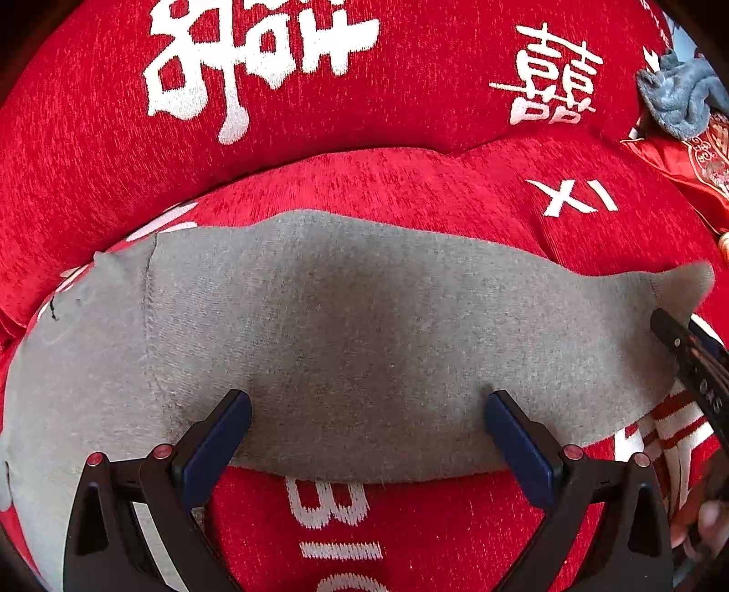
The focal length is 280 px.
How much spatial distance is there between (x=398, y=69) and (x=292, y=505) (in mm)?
297

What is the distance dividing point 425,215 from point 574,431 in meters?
0.161

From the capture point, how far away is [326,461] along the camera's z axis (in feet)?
0.333

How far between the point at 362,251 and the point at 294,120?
0.461 feet

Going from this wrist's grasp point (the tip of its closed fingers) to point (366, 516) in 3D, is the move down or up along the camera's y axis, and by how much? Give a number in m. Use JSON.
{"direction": "down", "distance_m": 0.048}

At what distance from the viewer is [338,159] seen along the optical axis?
0.758 feet

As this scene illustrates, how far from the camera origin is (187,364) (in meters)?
0.123

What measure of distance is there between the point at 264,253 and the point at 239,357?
6.0 centimetres

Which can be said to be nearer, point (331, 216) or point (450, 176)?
point (331, 216)

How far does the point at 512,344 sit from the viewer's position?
12.5cm

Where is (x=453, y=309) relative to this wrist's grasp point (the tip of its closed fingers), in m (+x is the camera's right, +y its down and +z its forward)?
(0.043, -0.035, 0.003)

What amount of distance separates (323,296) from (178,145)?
18.5 centimetres

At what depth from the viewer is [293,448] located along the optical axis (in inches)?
4.08

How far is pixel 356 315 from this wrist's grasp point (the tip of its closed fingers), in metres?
0.033

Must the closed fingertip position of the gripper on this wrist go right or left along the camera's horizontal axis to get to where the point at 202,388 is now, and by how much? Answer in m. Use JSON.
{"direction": "left", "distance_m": 0.078}

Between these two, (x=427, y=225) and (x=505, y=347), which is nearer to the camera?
(x=505, y=347)

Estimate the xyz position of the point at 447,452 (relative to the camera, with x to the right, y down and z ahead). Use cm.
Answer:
(3.3, 5.8, 10.2)

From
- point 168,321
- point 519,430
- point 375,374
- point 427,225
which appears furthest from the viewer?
point 427,225

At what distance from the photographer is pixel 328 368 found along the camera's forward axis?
11.9cm

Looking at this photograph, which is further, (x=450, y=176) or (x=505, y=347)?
(x=450, y=176)

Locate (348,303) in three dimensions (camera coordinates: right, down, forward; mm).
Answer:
(-9, -3, 134)

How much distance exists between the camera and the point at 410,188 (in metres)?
0.202

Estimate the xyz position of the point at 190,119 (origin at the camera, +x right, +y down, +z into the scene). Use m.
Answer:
(-0.135, -0.147, 0.146)

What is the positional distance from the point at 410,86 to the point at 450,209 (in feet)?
0.407

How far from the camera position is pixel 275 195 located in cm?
20.9

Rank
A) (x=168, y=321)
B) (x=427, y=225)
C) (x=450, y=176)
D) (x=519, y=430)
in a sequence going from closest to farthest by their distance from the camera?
1. (x=519, y=430)
2. (x=168, y=321)
3. (x=427, y=225)
4. (x=450, y=176)

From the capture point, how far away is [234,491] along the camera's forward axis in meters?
0.096
